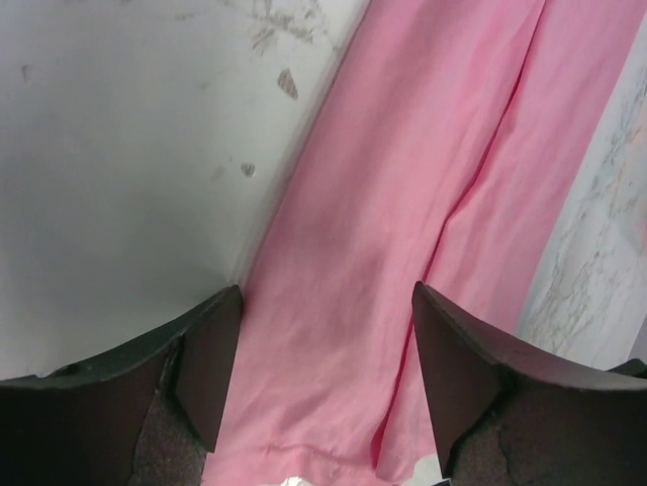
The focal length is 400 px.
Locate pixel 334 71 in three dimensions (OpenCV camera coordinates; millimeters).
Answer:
(2, -67, 152)

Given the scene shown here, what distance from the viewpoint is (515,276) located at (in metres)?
0.288

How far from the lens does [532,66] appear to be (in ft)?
0.752

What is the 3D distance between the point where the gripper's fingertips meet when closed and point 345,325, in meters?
0.042

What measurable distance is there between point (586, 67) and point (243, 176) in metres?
0.263

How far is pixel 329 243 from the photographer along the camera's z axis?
168 millimetres

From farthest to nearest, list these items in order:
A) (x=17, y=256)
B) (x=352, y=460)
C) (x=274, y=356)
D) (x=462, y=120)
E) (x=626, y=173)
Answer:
(x=626, y=173) → (x=352, y=460) → (x=462, y=120) → (x=274, y=356) → (x=17, y=256)

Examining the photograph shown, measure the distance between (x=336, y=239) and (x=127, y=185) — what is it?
83 millimetres

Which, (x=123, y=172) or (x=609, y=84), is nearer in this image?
(x=123, y=172)

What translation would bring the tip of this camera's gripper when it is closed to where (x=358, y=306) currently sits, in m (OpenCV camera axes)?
(0.015, 0.010, 0.037)

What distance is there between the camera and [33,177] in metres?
0.104

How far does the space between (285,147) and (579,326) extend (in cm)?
42.9

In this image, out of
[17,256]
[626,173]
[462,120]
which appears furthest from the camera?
[626,173]

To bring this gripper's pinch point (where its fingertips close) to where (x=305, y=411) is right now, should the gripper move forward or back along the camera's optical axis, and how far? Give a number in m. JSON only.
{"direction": "forward", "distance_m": 0.036}

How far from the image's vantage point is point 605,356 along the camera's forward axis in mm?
548

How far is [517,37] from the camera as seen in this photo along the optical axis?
21.2cm

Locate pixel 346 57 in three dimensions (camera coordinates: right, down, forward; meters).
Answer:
(0.007, -0.073, 0.154)

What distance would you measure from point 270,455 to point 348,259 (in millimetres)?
97

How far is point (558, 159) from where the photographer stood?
277 millimetres

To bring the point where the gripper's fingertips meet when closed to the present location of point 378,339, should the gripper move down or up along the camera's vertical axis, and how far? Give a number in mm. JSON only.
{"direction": "down", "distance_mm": 30}

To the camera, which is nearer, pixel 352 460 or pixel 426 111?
pixel 426 111

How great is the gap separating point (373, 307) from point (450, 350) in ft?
0.294

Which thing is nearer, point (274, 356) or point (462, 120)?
point (274, 356)

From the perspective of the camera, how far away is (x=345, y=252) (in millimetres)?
173

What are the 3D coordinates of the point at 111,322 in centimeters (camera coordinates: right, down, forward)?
(-7.0, 2.5, 12.7)

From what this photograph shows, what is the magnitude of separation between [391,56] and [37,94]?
0.128m

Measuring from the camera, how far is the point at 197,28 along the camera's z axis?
11.8 centimetres
